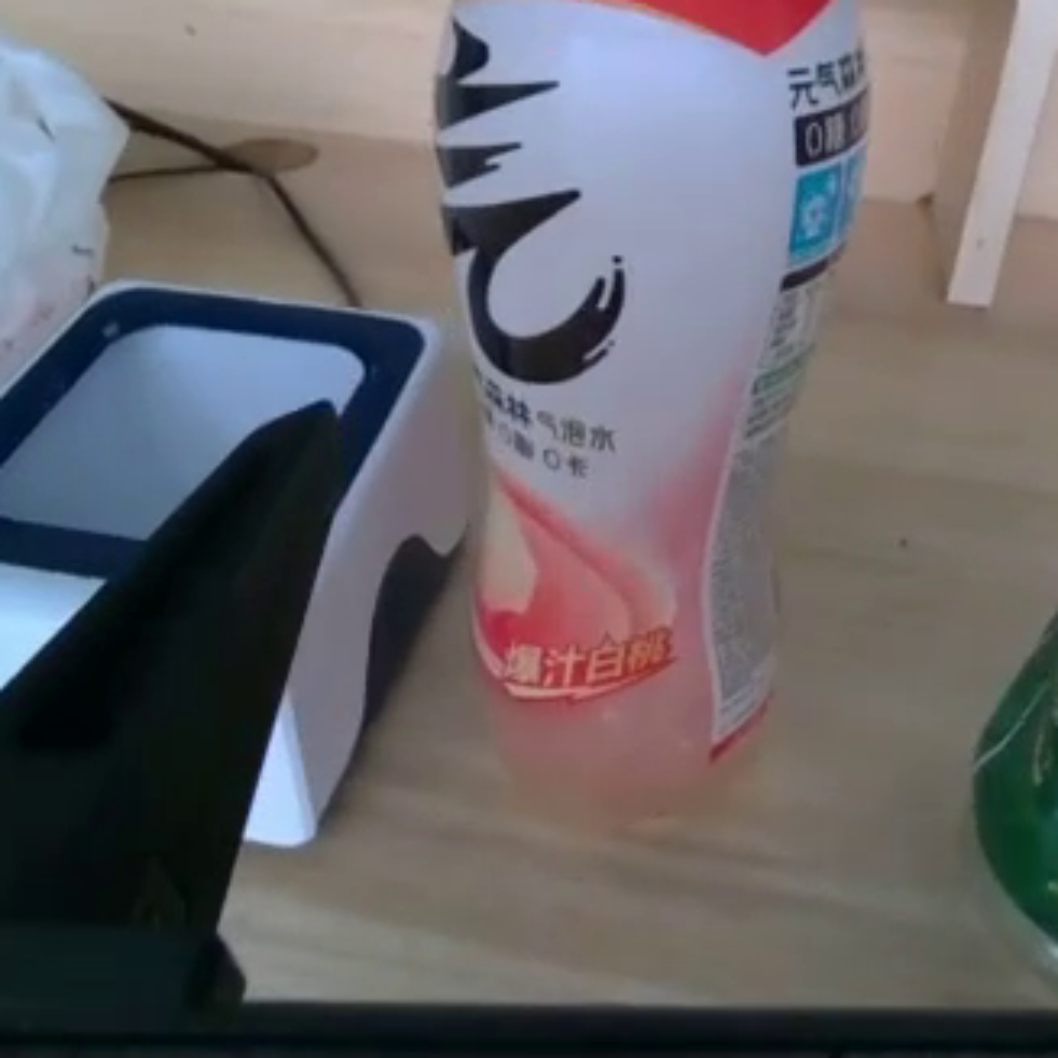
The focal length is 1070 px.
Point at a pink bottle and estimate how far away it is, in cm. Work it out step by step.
Position in the image: (626, 380)
Endpoints: (470, 338), (813, 338)
Span in pixels = 813 - 470 = 343 px
Real span: about 5.3 cm
Distance from the camera = focal length * real span / span in pixels = 1070 * 5.3 / 343 = 16.5 cm
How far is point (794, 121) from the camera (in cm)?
14.2
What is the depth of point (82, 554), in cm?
20.6
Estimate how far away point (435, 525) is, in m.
0.26
